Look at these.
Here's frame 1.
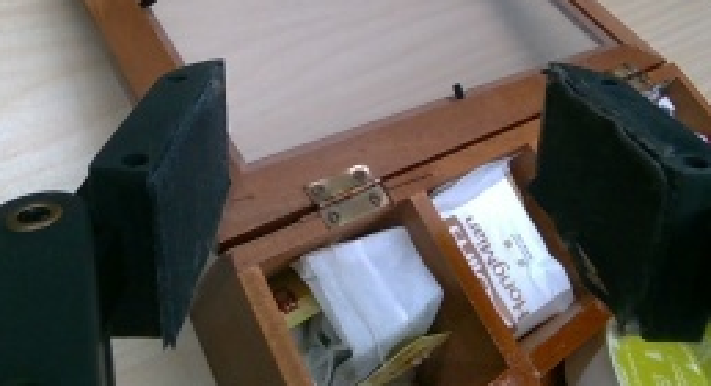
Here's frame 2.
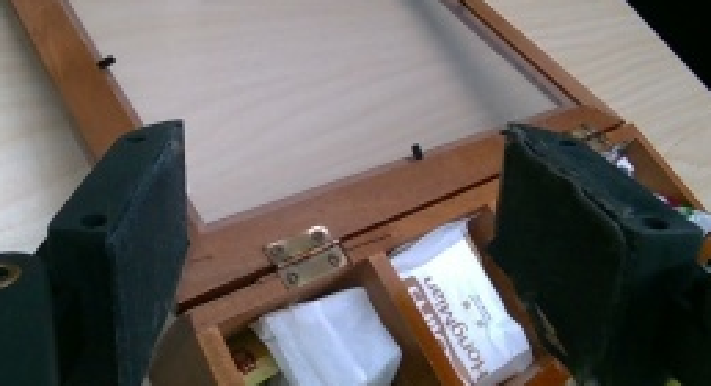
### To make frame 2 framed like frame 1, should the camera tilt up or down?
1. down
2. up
1. down

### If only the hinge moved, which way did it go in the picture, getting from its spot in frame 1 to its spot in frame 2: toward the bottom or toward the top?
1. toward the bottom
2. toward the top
1. toward the bottom

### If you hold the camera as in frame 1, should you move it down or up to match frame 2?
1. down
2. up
2. up

